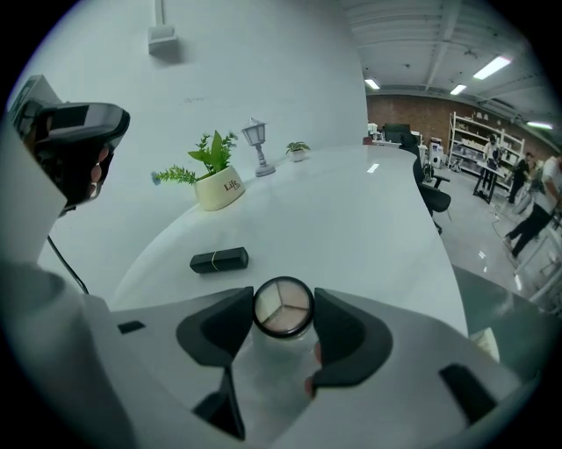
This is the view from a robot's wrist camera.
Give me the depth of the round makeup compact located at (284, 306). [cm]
8.9 centimetres
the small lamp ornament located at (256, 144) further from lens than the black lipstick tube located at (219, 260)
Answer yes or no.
yes
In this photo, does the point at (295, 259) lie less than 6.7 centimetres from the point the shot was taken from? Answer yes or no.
no
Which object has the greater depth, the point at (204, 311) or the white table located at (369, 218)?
the white table located at (369, 218)
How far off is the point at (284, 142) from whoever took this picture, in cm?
57.1 centimetres
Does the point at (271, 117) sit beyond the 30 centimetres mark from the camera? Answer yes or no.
yes
